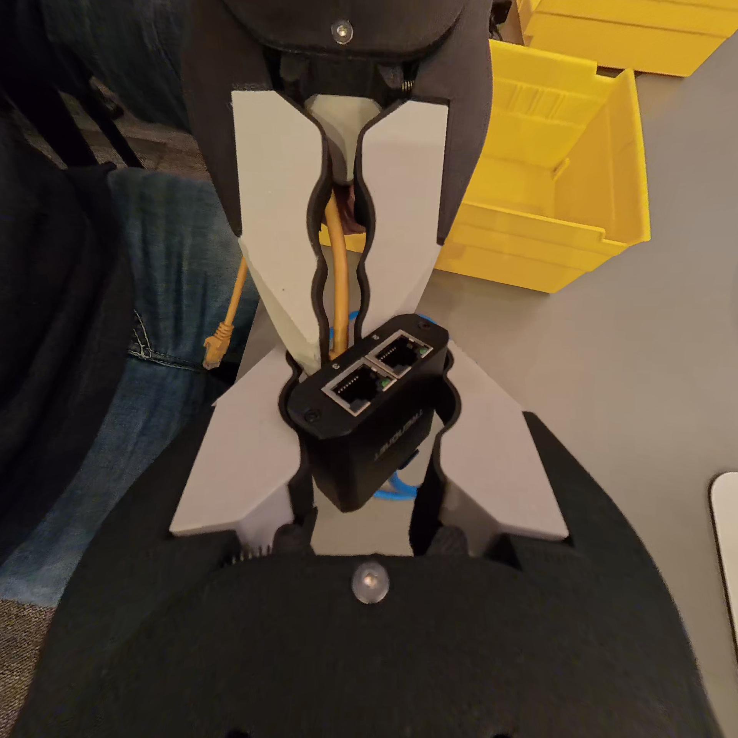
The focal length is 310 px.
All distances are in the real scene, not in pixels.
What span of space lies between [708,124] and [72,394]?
85.9cm

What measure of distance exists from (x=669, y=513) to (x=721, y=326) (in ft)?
0.73

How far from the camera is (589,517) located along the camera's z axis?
2.49 inches

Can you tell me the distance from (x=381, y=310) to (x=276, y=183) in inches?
1.98

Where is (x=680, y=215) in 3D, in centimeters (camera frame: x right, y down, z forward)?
(39.4, -19.4, 39.1)

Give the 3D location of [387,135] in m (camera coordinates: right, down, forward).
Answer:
(0.006, -0.072, 0.095)

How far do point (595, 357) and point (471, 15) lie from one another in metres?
0.32

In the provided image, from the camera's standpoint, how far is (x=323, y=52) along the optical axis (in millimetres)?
89

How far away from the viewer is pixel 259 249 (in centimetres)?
9.8

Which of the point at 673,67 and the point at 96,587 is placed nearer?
the point at 96,587

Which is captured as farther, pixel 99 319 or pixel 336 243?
pixel 99 319

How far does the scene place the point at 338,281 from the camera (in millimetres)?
107

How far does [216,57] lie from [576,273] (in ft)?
1.05

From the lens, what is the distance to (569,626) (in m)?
0.04

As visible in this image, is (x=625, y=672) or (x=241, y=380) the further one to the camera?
(x=241, y=380)

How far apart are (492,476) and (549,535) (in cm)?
1.5

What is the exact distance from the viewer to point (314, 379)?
0.09m

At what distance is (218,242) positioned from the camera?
0.35 meters

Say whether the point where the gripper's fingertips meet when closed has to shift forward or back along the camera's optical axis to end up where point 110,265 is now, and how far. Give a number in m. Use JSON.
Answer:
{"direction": "forward", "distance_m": 0.146}

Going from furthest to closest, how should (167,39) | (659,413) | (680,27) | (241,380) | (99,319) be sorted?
(680,27) > (659,413) > (99,319) > (167,39) > (241,380)

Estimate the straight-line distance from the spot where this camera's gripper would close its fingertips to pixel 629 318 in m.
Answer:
0.34

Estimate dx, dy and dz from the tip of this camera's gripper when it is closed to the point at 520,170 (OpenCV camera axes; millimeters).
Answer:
(192, -239, 242)

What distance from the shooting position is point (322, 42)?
8.7cm

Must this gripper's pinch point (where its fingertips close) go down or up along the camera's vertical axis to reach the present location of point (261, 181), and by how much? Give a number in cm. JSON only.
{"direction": "up", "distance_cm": 4.3}

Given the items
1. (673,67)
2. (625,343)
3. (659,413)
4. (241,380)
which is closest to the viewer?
(241,380)

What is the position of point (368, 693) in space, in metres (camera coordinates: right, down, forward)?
(0.000, 0.041, 0.039)

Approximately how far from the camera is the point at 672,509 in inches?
11.06
